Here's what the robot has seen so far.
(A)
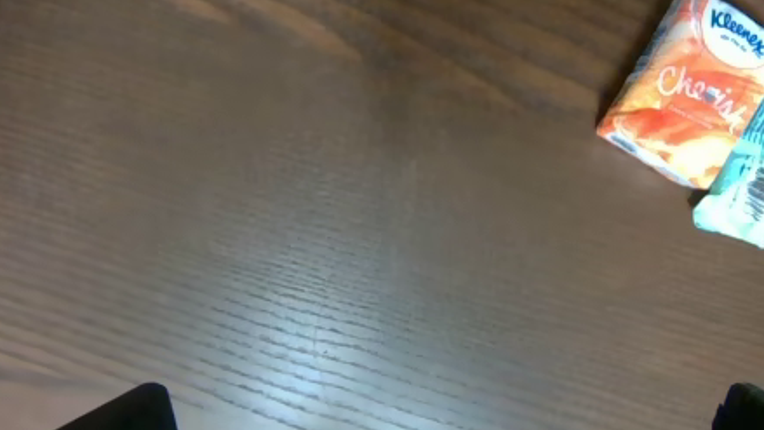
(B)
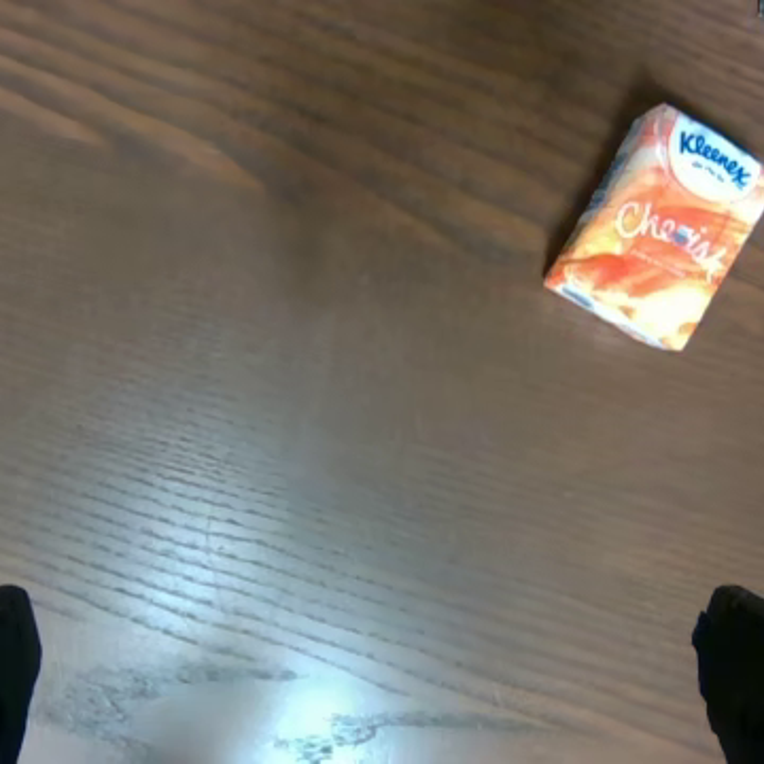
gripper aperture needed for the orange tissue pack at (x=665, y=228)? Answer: 5.4 centimeters
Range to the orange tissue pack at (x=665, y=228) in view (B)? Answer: 24.2 centimeters
